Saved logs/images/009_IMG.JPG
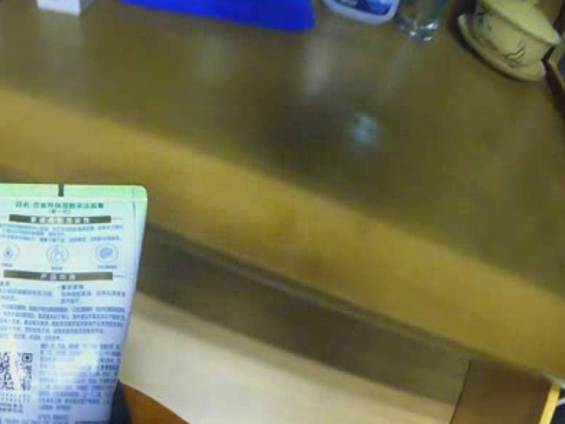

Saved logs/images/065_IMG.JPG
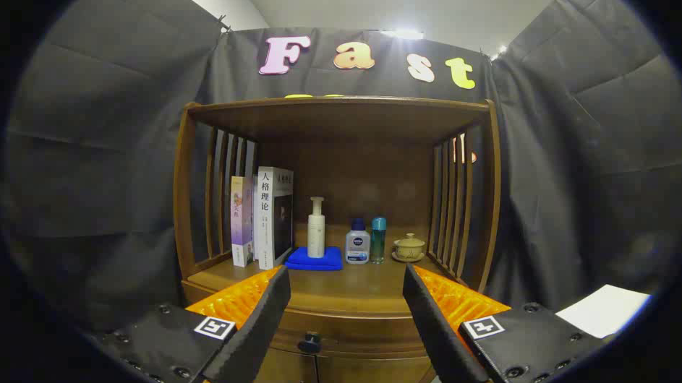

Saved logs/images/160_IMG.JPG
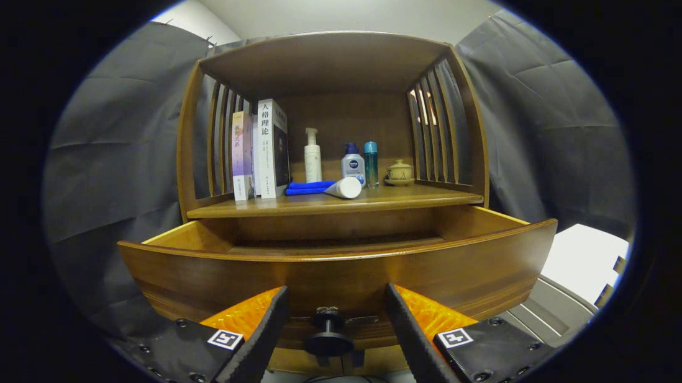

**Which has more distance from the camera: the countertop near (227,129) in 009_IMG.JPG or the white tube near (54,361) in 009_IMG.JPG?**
the countertop

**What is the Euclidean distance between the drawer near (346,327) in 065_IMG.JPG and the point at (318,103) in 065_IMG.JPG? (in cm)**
41.9 centimetres

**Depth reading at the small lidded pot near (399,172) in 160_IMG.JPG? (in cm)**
54.2 centimetres

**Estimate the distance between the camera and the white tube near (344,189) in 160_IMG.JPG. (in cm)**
34.4 centimetres

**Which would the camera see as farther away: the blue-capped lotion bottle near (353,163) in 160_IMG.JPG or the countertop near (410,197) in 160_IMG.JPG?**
the blue-capped lotion bottle

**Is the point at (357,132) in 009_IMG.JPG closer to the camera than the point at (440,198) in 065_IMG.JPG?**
yep

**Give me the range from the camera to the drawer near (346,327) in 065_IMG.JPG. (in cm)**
32.5 centimetres

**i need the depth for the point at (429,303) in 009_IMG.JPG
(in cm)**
22.0 centimetres

